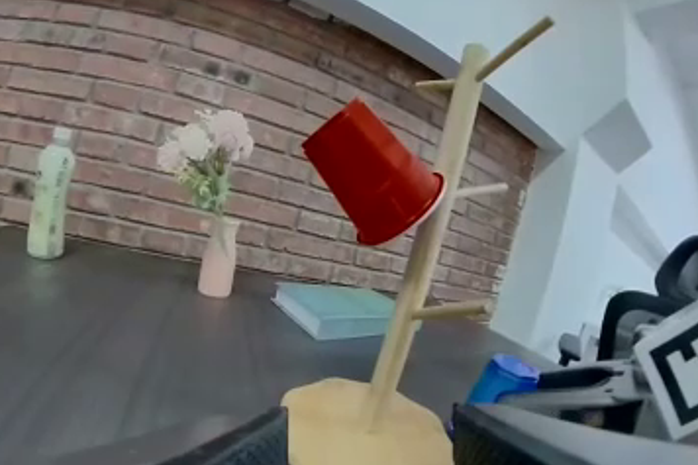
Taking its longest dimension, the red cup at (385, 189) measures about 7.9 centimetres.
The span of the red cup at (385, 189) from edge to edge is 5.0 centimetres.
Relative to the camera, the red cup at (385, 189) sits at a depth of 16.8 centimetres.
